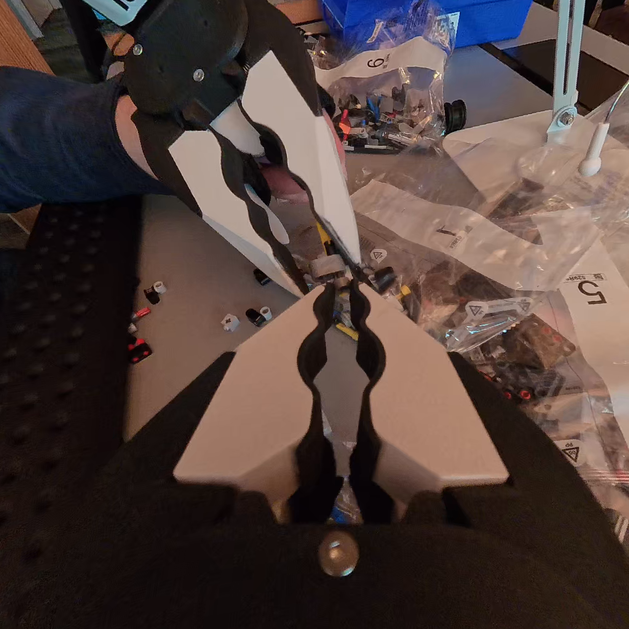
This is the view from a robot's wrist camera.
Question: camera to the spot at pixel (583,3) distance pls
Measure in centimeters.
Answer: Depth: 26.5 cm.

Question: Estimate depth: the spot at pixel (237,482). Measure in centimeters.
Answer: Roughly 6.4 cm.

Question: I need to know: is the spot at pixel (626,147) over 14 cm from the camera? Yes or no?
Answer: yes

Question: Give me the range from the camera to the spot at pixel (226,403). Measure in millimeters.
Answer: Roughly 80 mm from the viewpoint.

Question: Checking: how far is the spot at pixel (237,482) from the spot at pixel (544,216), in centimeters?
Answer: Best guess: 27.5 cm.

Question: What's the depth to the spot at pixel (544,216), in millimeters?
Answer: The depth is 238 mm.

